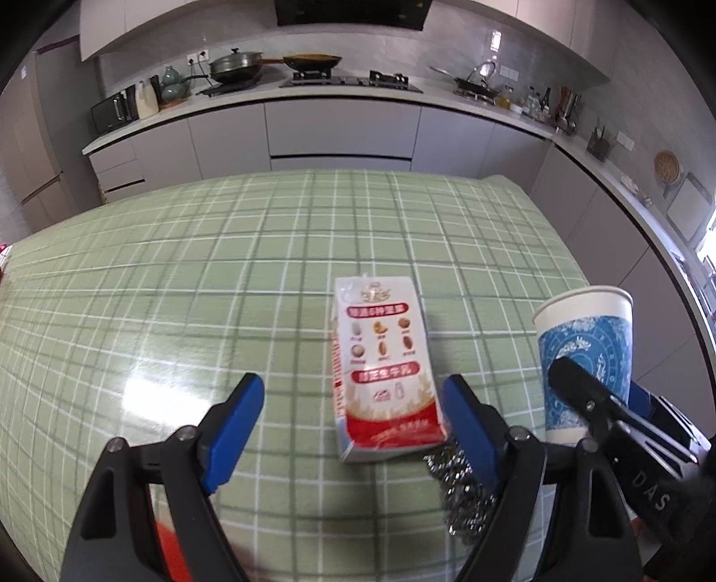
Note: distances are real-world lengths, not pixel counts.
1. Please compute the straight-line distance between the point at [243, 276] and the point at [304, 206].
105 mm
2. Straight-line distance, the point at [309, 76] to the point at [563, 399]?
1629 mm
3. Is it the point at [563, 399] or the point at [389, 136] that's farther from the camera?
the point at [389, 136]
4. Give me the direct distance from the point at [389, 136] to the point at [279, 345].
1338 mm
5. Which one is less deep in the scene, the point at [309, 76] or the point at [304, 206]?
the point at [304, 206]
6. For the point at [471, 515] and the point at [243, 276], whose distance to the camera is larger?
the point at [243, 276]
